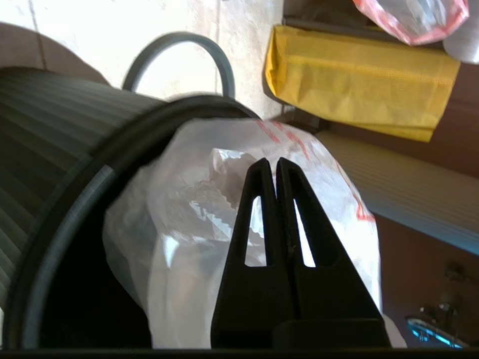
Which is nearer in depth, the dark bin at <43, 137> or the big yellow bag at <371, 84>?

It's the dark bin.

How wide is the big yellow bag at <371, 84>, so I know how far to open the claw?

Around 173 mm, I'd say.

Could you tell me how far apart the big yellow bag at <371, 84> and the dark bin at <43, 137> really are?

Best guess: 587 mm.

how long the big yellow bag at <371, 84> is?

Around 366 mm long.

